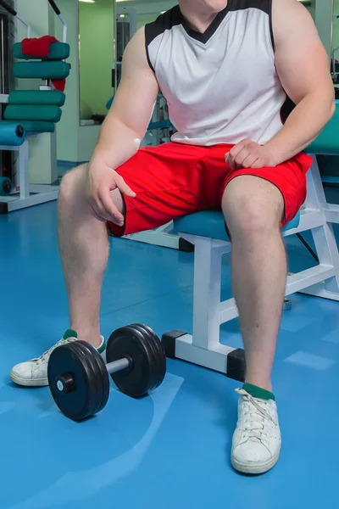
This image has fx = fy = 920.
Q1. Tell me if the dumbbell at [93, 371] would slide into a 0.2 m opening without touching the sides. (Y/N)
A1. Y

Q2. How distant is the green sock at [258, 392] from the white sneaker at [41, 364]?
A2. The distance of the white sneaker at [41, 364] from the green sock at [258, 392] is about 0.58 m.

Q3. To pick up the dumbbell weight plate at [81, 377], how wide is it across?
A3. The real-world width of the dumbbell weight plate at [81, 377] is close to 0.17 m.

